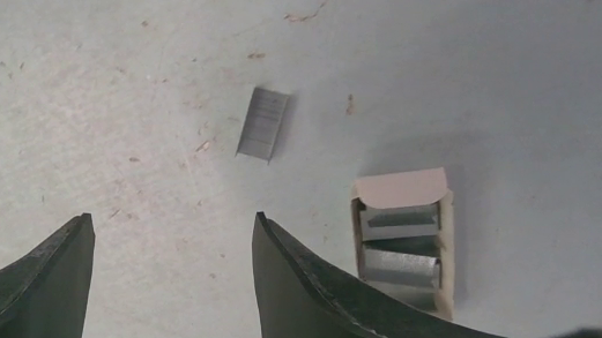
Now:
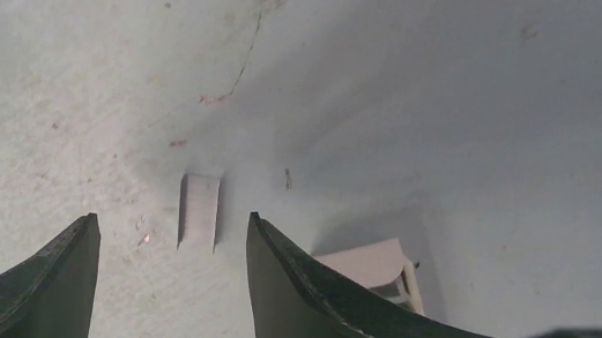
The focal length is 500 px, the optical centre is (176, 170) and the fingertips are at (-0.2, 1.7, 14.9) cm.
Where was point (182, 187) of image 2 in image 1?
[251, 99]
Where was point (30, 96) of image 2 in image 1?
out of view
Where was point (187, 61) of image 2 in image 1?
out of view
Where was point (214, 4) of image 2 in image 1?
out of view
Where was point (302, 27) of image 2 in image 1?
out of view
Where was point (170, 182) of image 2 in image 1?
[240, 93]
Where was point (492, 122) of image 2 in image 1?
[545, 75]
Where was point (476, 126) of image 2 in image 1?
[530, 76]
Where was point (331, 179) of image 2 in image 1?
[389, 109]
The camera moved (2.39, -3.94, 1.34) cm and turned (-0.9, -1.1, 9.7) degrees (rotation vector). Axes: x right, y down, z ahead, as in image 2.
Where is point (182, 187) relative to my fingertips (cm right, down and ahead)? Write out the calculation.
Same point in image 1: (251, 99)
Lens distortion: small
Corrected for the turn = (251, 99) rotated by (0.9, 1.1, -9.7) degrees = (247, 78)
Disparity in y = 78 − 187 = -109 px
Pixels from centre = 78 − 170 = -92 px
Depth = (focal length × move down − pixels from centre × move ahead) / disparity = (500 × (-3.94) − (-92) × 1.34) / (-109) = (-1970 − (-123.28)) / (-109) = -1846.72 / (-109) = 16.9 cm
Right of the camera = (x − centre x) × depth / focal length = (182 − 176) × 16.9 / 500 = 0.2 cm
Down from the camera = (y − centre y) × depth / focal length = (187 − 170) × 16.9 / 500 = 0.6 cm
Offset = (right, down, depth) − fingertips = (0.2, 0.6, 16.9) − (-0.2, 1.7, 14.9) = (0.4, -1.1, 2.0) cm
Between the fingers? no
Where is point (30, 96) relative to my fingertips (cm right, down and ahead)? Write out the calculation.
Same point in image 1: out of view, so can't triangulate
Depth by eye ≈ 16.6 cm
Right of the camera = (x − centre x) × depth / focal length = (30 − 176) × 16.6 / 500 = -4.8 cm
Down from the camera = (y − centre y) × depth / focal length = (96 − 170) × 16.6 / 500 = -2.5 cm
Offset = (right, down, depth) − fingertips = (-4.8, -2.5, 16.6) − (-0.2, 1.7, 14.9) = (-4.6, -4.2, 1.7) cm
Between the fingers? no
